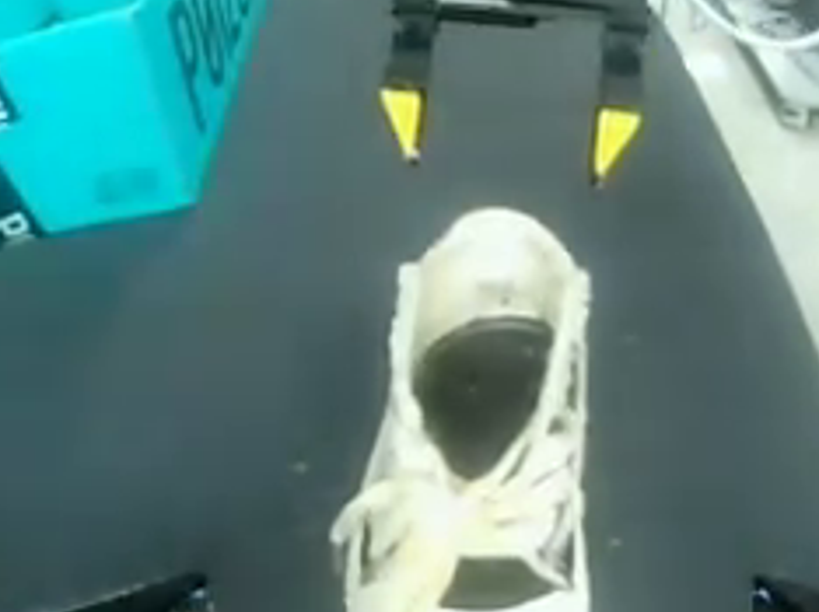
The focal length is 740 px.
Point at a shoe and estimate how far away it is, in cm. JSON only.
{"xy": [474, 484], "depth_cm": 25.8}
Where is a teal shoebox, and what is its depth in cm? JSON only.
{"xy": [54, 82], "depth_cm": 39.0}
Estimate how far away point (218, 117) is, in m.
0.546
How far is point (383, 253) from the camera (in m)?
0.453
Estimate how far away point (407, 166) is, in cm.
50.9
